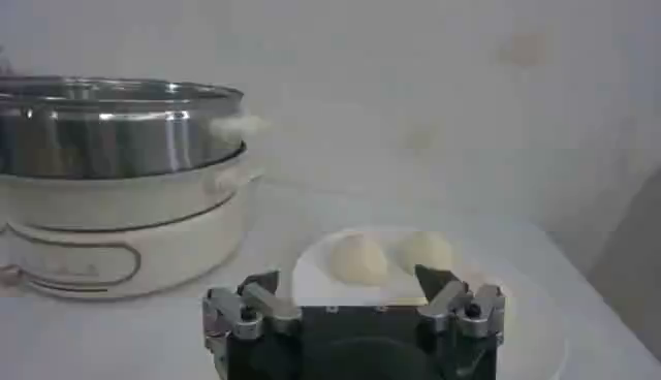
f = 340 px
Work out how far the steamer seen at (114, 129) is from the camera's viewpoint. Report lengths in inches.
~12.2 in
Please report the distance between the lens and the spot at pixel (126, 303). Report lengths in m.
~0.388 m
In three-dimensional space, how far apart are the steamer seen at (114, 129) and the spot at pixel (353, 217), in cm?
~39.2 cm
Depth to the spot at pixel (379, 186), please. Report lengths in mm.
~736 mm
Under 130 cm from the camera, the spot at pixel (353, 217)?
yes
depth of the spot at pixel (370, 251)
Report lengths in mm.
~440 mm
